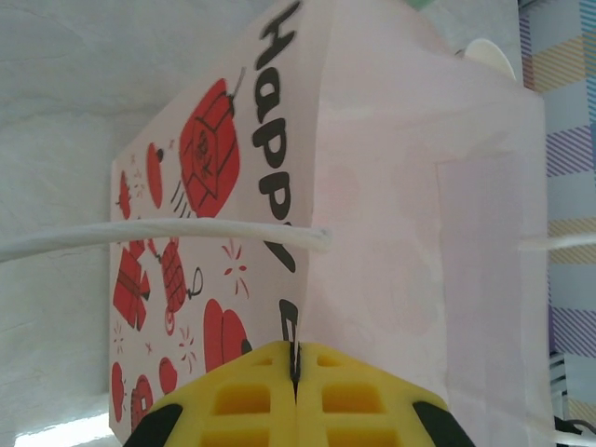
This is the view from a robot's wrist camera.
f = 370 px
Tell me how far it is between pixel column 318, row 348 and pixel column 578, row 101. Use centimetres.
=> 86.3
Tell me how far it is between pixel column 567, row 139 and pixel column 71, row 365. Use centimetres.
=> 88.1
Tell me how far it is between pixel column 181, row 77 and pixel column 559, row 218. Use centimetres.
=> 75.2
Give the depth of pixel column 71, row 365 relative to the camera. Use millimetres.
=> 296
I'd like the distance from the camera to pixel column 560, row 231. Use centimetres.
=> 72.3
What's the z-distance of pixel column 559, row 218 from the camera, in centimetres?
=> 72.4
